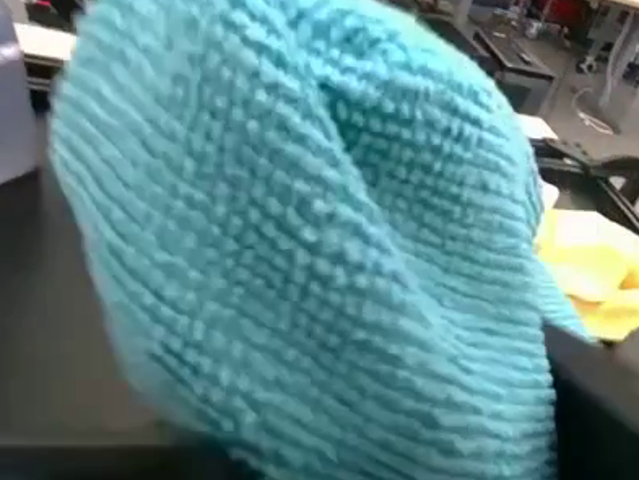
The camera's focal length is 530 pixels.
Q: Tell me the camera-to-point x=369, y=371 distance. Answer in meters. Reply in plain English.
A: Maybe 0.064 m.
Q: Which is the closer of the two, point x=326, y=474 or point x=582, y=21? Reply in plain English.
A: That would be point x=326, y=474.
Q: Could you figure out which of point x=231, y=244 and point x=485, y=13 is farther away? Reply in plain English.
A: Point x=485, y=13 is the more distant one.
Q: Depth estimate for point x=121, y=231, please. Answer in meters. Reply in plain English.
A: 0.068 m or so.
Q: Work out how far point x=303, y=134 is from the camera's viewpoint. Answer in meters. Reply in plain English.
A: Somewhere near 0.063 m.
